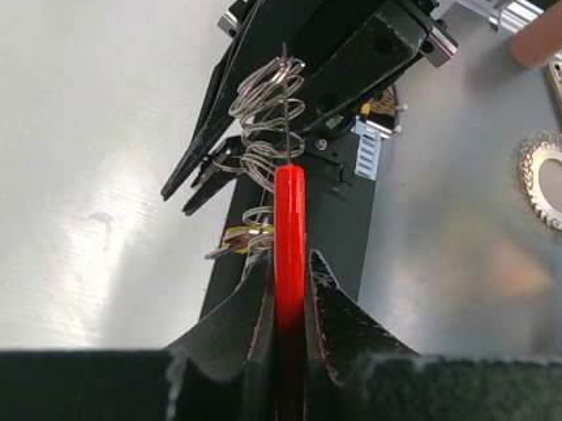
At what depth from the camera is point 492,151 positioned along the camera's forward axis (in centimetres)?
72.0

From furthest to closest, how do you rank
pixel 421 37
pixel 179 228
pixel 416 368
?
1. pixel 179 228
2. pixel 421 37
3. pixel 416 368

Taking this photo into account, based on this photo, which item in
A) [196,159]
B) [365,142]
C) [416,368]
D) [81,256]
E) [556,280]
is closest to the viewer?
[416,368]

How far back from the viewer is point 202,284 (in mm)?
512

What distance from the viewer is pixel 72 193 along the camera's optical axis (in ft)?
1.60

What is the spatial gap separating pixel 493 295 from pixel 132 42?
0.53 metres

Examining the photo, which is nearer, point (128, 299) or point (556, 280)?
point (128, 299)

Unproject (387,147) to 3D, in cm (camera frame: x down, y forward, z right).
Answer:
(-8.0, 64.8, 13.7)

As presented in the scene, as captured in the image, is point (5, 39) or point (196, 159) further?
point (5, 39)

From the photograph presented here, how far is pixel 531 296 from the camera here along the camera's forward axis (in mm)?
673

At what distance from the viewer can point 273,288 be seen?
11.1 centimetres

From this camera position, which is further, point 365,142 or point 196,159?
point 365,142

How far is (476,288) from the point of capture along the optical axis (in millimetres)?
642

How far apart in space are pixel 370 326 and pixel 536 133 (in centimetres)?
78.6

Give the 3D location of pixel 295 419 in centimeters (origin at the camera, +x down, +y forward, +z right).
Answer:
(4.1, 10.2, 0.3)

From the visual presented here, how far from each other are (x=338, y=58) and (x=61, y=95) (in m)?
0.40

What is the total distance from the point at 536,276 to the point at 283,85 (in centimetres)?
62.3

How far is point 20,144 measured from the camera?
480 millimetres

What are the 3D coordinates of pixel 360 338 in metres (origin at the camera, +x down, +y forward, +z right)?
(0.021, 0.083, 0.013)

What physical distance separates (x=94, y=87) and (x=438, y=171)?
431 mm

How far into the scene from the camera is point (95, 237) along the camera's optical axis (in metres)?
0.48

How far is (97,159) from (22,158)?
2.56 inches

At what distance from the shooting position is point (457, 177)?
68.1 cm
